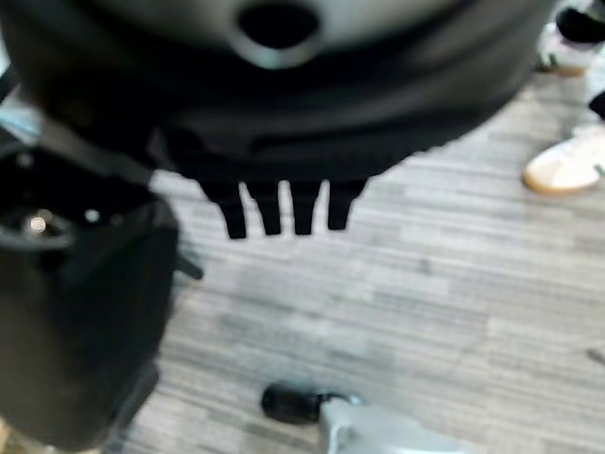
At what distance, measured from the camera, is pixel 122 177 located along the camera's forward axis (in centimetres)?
7.1

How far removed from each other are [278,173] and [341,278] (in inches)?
20.50

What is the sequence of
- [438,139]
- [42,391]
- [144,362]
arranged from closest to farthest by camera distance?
[438,139] < [42,391] < [144,362]

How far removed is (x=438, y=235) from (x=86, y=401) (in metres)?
0.593

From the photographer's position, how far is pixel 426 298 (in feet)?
1.727

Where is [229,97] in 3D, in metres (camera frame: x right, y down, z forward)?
(-0.012, -0.023, 0.047)

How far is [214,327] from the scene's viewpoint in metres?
0.568

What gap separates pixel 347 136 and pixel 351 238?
21.81 inches

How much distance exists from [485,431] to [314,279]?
36.9cm

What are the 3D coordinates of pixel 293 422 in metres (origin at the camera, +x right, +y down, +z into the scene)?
(-0.014, 0.317, 0.475)

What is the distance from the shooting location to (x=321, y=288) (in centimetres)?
56.7

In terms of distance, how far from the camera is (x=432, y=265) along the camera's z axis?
1.798 feet

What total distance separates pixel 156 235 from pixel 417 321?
20.53 inches

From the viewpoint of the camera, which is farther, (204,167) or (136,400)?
(136,400)

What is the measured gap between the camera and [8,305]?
2.41 inches

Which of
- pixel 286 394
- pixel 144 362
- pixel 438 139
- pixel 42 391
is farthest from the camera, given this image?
pixel 286 394

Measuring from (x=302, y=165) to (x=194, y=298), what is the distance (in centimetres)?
60.1

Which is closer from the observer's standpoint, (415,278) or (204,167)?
(204,167)

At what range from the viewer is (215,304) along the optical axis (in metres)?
0.587

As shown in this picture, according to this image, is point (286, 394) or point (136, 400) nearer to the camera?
point (136, 400)

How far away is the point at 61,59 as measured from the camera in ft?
0.140

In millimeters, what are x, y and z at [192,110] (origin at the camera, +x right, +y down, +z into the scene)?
(-19, -22, 49)

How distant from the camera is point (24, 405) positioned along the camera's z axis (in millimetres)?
79
